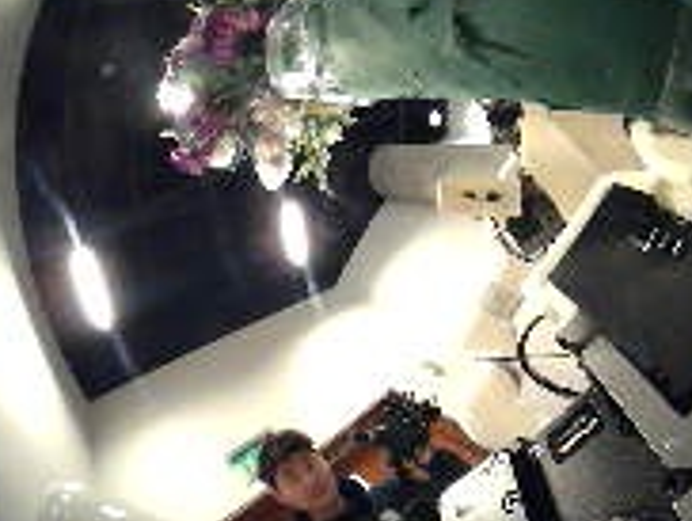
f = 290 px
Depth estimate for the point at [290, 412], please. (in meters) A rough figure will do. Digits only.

2.1

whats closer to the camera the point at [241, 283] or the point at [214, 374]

point at [214, 374]

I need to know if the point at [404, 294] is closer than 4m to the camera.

Yes.

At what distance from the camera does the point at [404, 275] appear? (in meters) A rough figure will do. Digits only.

3.2

